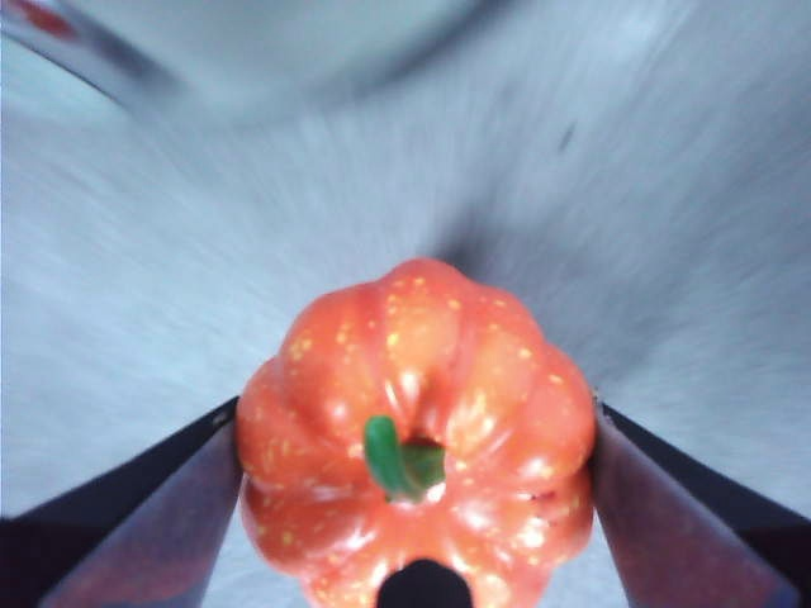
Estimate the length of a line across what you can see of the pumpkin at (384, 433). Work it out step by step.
True size ≈ 6.4 cm
Edge pixels: (236, 433), (593, 433)
Size in pixels = 593 - 236 = 357 px
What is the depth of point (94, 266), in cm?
20.8
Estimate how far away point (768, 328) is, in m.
0.196
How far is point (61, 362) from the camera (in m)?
0.213
